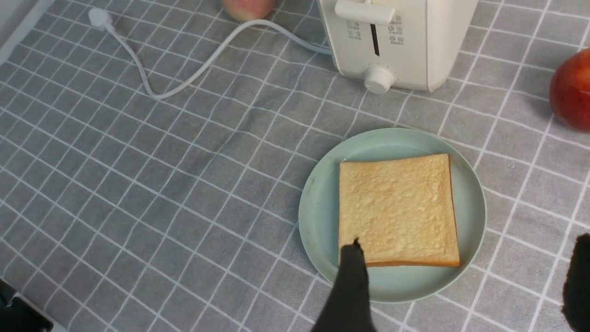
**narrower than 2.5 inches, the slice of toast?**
no

